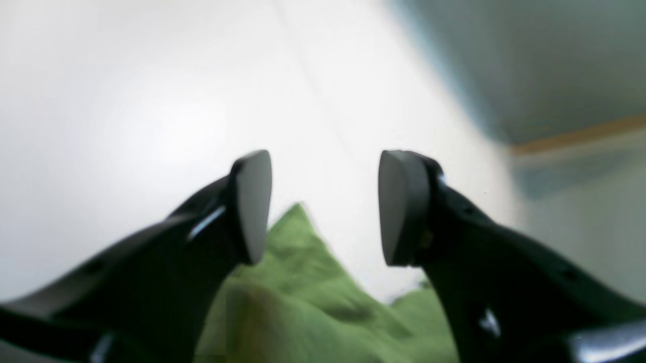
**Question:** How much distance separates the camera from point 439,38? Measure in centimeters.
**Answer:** Close to 51.9 cm.

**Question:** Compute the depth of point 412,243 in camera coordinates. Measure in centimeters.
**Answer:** I'd estimate 9.0 cm.

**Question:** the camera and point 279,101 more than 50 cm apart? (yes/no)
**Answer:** no

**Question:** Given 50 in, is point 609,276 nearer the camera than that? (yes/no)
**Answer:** yes

